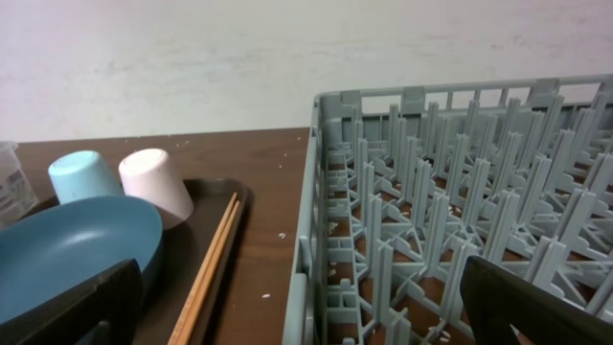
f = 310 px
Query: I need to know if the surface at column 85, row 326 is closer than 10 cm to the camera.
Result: Yes.
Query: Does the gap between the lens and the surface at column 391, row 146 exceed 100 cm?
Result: No.
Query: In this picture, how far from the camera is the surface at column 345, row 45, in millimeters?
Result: It's 538 mm away.
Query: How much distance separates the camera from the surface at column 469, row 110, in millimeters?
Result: Roughly 447 mm.
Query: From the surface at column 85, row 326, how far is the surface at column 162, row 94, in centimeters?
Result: Roughly 62.0 cm.
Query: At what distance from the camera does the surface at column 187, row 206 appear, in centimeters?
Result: The surface at column 187, row 206 sits about 39.8 cm away.
